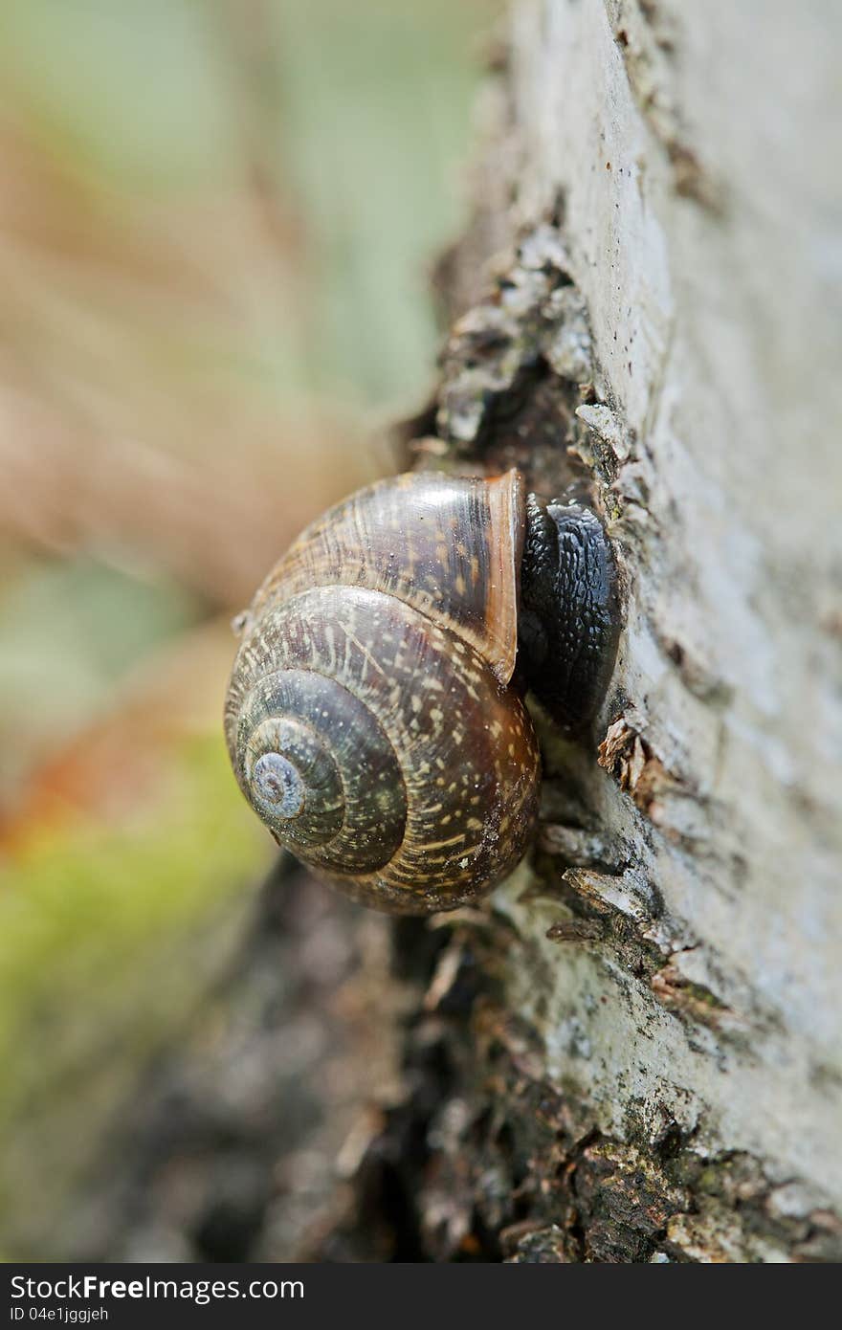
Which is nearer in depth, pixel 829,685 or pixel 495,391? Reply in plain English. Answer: Pixel 829,685 is nearer.
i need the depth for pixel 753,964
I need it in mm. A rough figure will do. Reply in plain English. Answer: I'd say 69 mm.
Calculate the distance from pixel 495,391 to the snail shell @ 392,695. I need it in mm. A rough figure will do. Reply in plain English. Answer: They're about 17 mm apart.
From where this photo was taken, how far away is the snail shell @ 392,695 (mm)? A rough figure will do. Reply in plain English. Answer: 81 mm or so.
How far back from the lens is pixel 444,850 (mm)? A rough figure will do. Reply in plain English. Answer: 81 mm or so.
